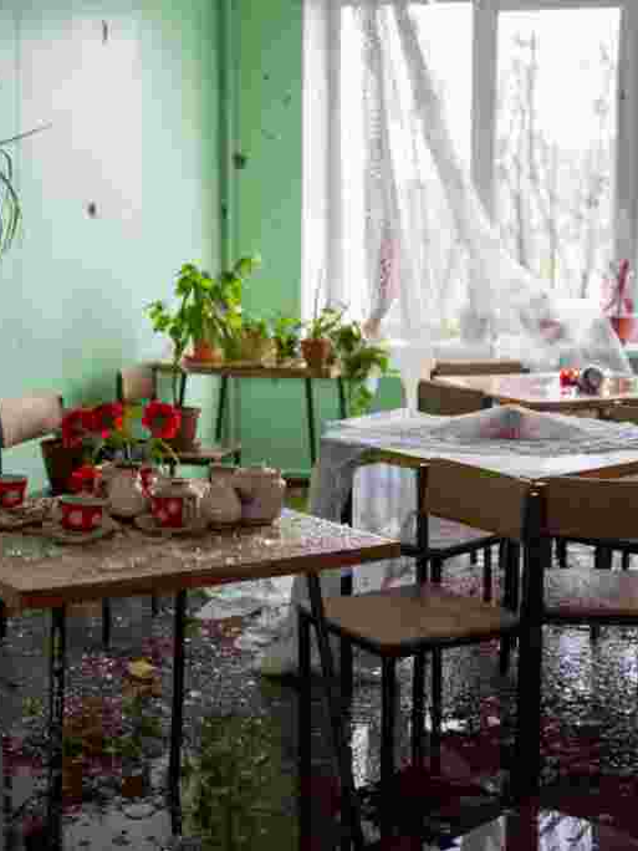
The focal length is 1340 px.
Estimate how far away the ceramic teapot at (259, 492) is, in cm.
258.0
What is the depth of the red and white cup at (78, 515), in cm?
246.1
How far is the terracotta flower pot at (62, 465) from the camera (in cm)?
437.9
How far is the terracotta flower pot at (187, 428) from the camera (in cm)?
518.8
